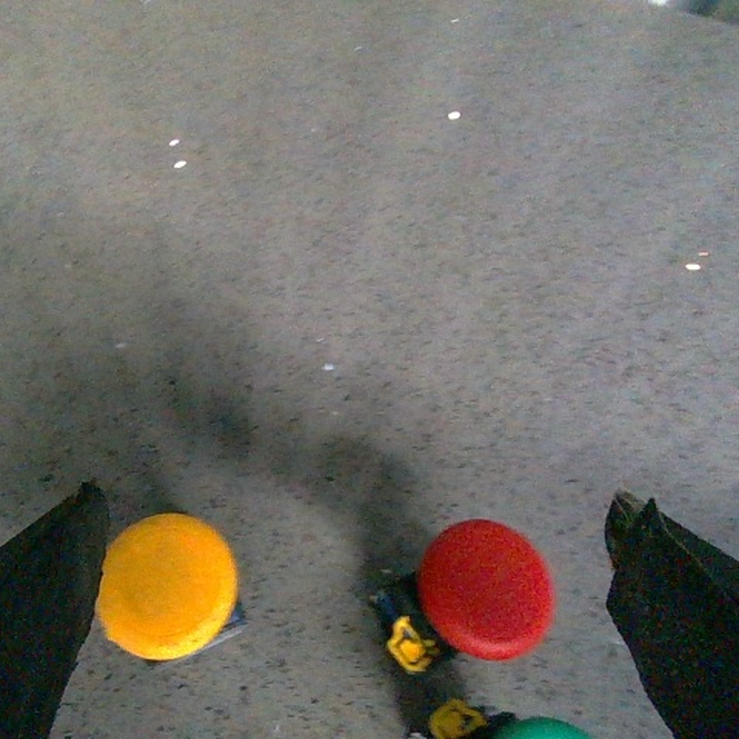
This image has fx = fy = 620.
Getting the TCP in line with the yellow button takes 0.04 m to the left and 0.06 m down.
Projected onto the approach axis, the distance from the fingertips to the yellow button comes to 0.03 m.
